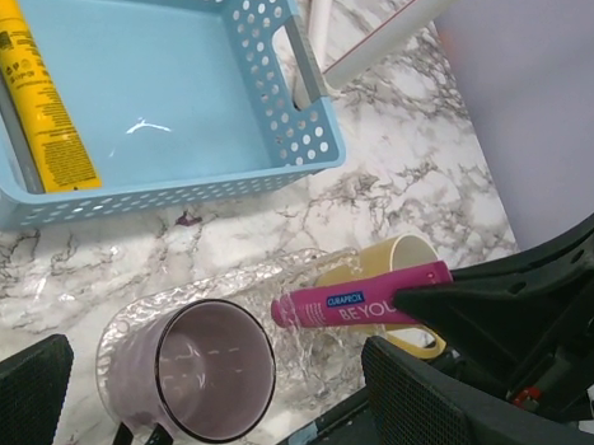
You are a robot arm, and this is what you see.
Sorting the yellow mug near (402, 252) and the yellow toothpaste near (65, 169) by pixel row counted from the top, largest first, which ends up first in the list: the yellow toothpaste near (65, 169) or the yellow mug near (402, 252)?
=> the yellow mug
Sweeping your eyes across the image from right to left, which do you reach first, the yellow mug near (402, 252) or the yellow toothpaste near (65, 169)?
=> the yellow mug
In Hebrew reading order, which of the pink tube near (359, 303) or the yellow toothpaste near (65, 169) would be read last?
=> the yellow toothpaste
